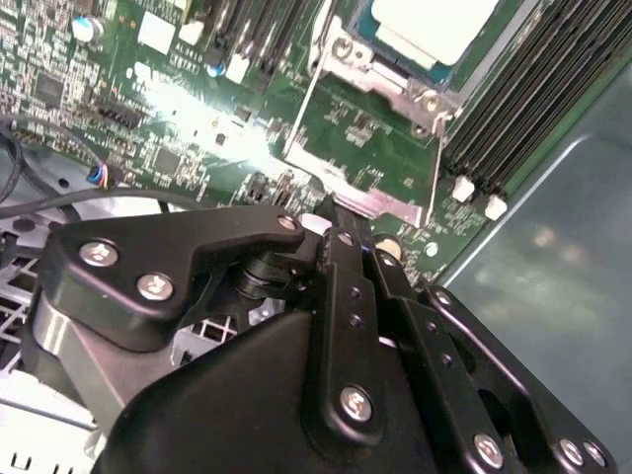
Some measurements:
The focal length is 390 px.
What distance is there between the point at <41, 99> and the point at <382, 161>? Measure in cm. Roughly is fine. Don't use digits.
Answer:
Sixteen centimetres.
What distance is there between the point at <545, 205> and the point at <448, 141>? Measure in cm. Roughly is fine. Don't use digits.
Answer:
Five centimetres.
What distance is there between the point at <125, 297> and the point at <491, 402>? Measure in cm. Roughly is fine. Don't use digits.
Answer:
Nine centimetres.
For this photo, is the point at <448, 141> or the point at <292, 27> closer to the camera?
Answer:
The point at <292, 27>.
